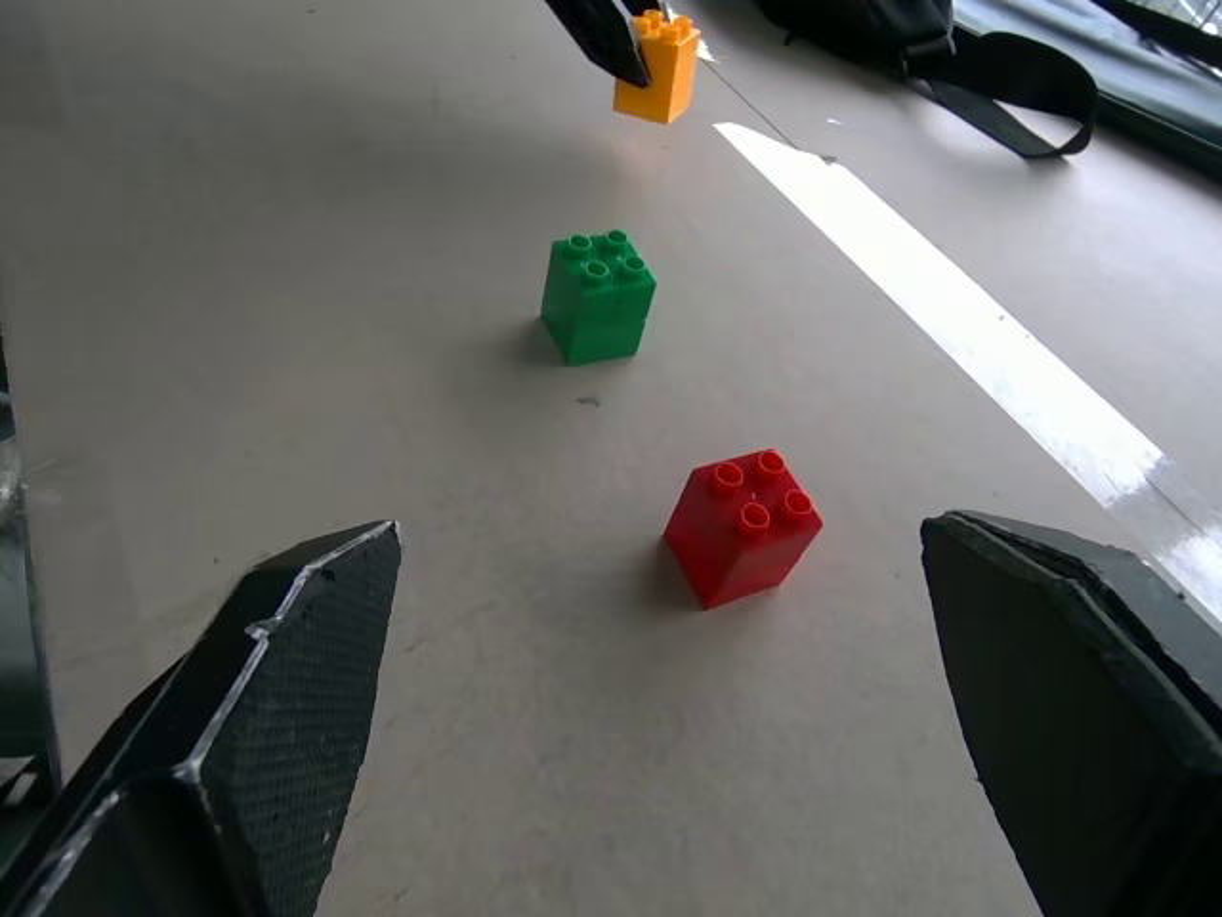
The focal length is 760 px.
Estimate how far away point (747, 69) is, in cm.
48.6
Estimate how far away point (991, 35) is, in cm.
47.7
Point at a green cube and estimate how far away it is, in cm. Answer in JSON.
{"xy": [600, 287], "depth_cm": 26.2}
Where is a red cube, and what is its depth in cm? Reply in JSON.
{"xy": [739, 526], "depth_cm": 20.2}
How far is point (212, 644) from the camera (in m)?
0.066
